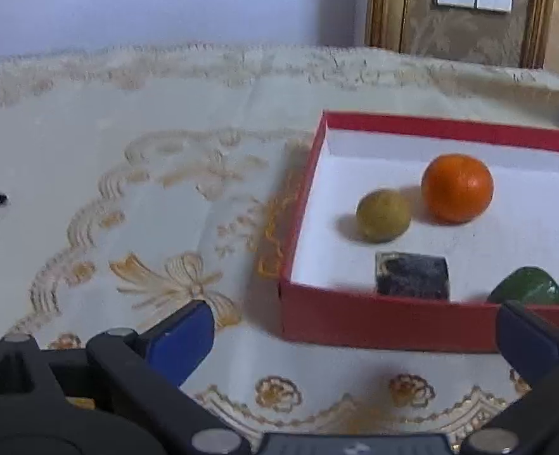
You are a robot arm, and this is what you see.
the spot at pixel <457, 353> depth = 18.5 centimeters
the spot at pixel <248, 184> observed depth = 30.3 centimeters
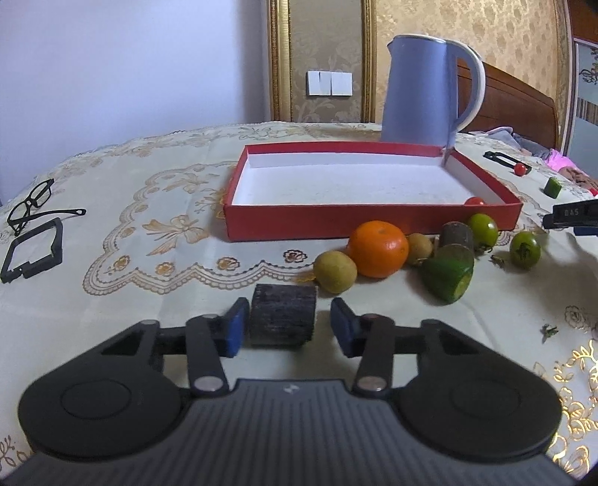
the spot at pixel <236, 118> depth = 91.2 centimeters
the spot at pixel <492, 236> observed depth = 19.4 centimeters
